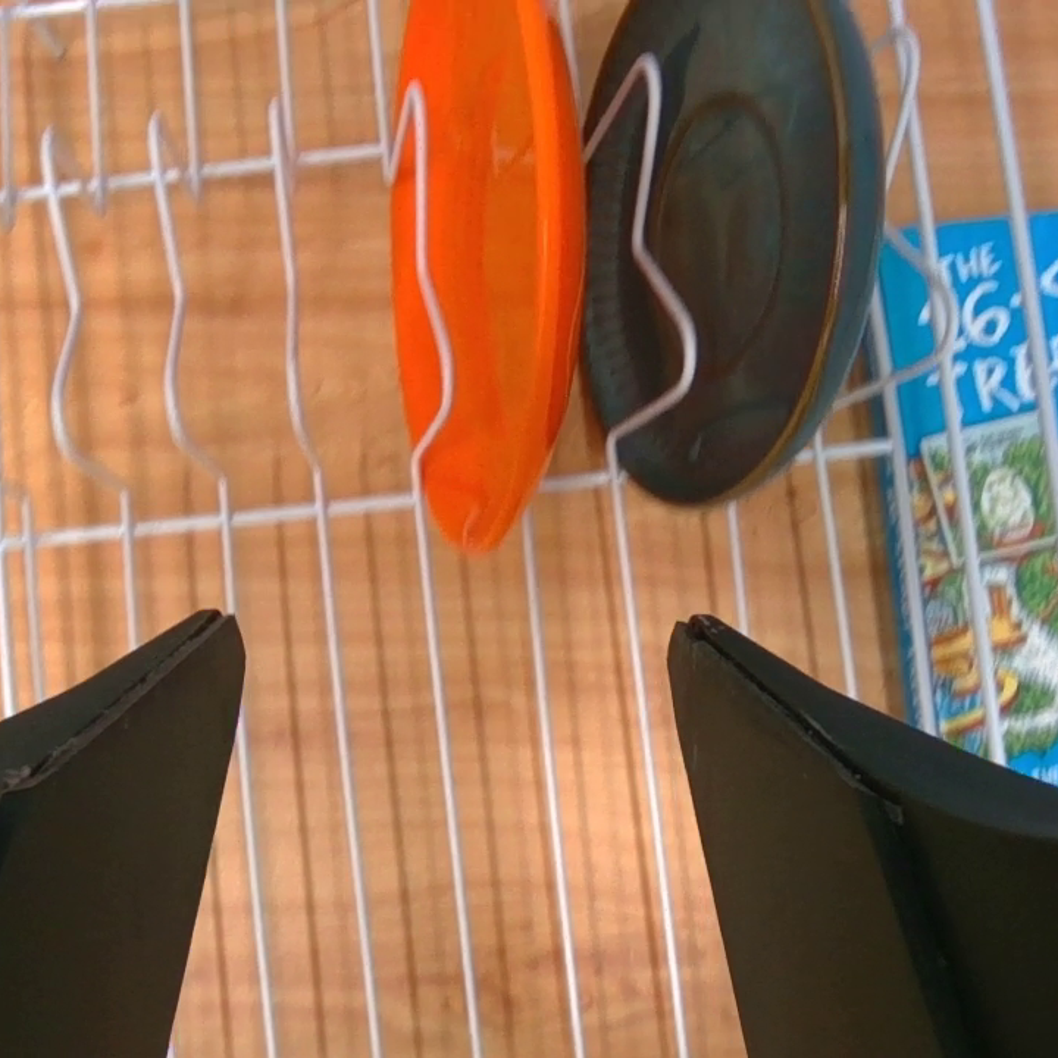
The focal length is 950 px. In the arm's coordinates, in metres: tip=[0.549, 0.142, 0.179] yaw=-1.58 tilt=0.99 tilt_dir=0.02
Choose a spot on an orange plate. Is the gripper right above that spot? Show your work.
Orange plate: pixel (517, 384)
Spot straight below the gripper: (478, 632)
Offset right in the image ≈ 0.013 m
Offset up in the image ≈ 0.052 m
Image right, in the arm's axes = (cos(yaw), sin(yaw)) = (cos(-1.58), sin(-1.58)) = (-0.009, -1.000)
Image up, in the arm's axes = (-sin(yaw), cos(yaw)) = (1.000, -0.009)
Move = offset right · image right + offset up · image up = 0.013 · (-0.009, -1.000) + 0.052 · (1.000, -0.009) = (0.052, -0.013) m
New position = tip + move = (0.549, 0.142) + (0.052, -0.013) = (0.601, 0.129) m
Length of the move = √(0.052² + (-0.013)²) = 0.054 m
Lined up (within 0.02 m)? 0.054 ≥ 0.02, so no
